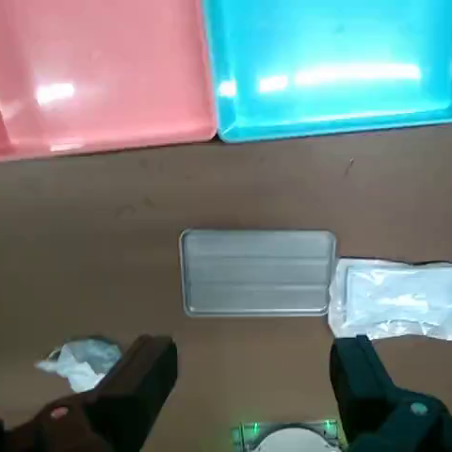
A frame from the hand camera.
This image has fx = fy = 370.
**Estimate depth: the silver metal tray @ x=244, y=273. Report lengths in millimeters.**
approx. 572 mm

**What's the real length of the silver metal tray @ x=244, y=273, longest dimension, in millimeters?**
approx. 235 mm

